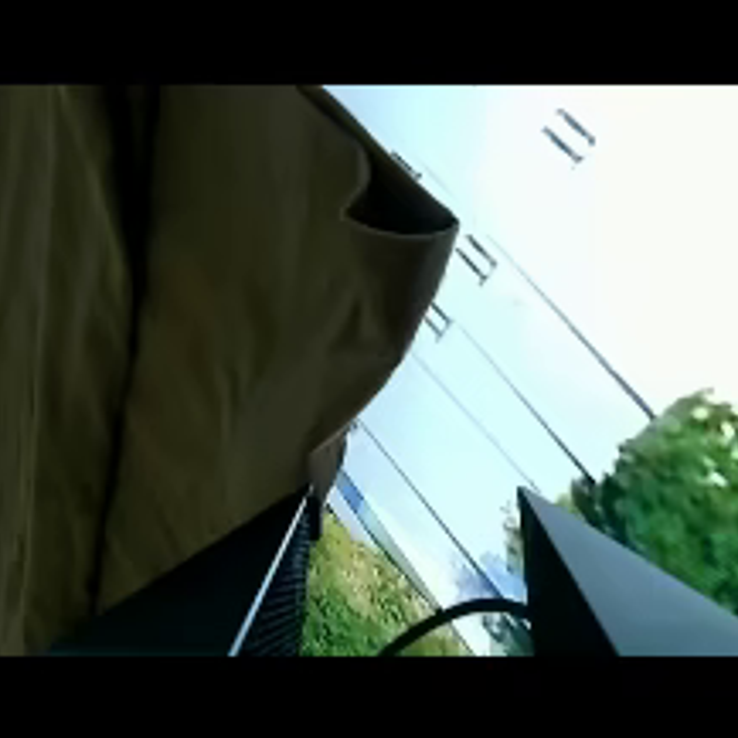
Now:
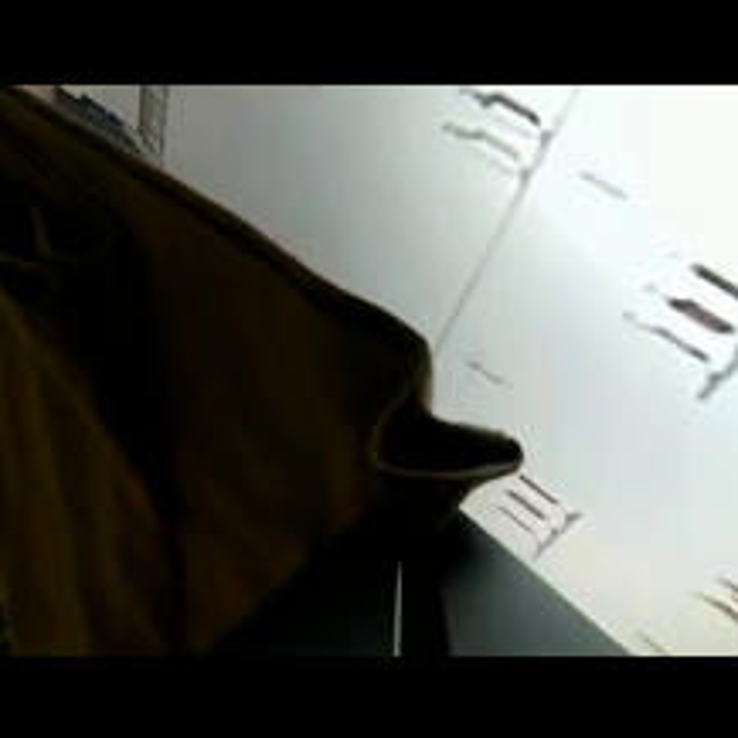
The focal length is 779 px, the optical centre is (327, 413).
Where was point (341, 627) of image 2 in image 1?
on the gripper
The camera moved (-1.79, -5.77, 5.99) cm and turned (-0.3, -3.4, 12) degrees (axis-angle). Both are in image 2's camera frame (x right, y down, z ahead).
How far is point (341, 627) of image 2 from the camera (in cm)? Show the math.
In image 1: it moves with the camera, so can't triangulate
Depth by eye ≈ 10.5 cm
